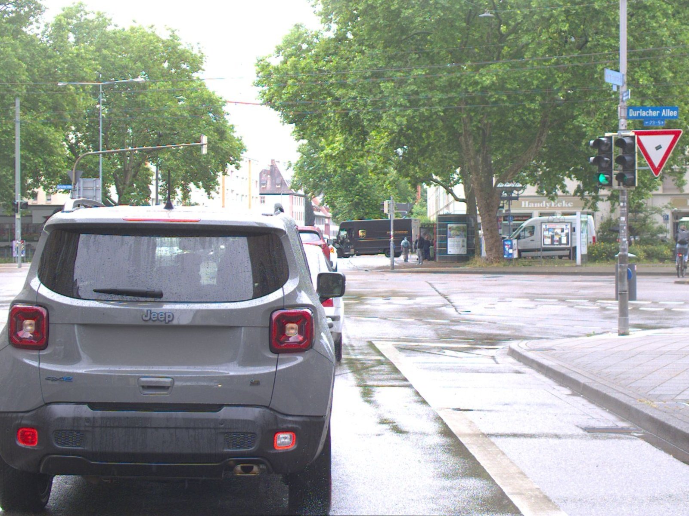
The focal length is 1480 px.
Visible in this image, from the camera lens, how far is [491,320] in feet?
87.8

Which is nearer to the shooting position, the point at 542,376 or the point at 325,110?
the point at 542,376

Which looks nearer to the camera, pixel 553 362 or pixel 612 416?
pixel 612 416

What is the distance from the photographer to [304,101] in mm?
67225

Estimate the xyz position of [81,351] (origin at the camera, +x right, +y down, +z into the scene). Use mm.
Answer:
(-1250, 440, 7017)

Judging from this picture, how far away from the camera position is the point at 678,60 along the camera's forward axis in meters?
66.3

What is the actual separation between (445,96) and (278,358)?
5708 centimetres

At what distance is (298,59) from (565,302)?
3983 cm

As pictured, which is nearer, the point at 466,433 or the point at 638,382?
the point at 466,433

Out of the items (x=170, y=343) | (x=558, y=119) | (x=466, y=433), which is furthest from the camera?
(x=558, y=119)

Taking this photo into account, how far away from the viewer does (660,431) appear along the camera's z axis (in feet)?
39.0

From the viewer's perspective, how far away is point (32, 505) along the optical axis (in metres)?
6.97

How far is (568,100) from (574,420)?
190 feet

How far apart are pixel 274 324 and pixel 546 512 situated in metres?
2.22

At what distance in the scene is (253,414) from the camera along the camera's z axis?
7104 mm

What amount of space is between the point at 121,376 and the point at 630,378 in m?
8.87

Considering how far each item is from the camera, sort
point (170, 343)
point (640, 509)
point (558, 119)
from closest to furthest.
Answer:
point (170, 343) → point (640, 509) → point (558, 119)

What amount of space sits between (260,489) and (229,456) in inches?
8.8

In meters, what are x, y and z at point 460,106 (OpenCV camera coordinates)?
(5.89, -7.61, 74.65)

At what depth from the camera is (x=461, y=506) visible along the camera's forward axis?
8.50 meters

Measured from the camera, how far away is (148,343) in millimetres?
7017

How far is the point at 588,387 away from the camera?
1490 centimetres

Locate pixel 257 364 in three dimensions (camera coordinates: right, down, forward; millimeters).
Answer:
(-416, 508, 7062)
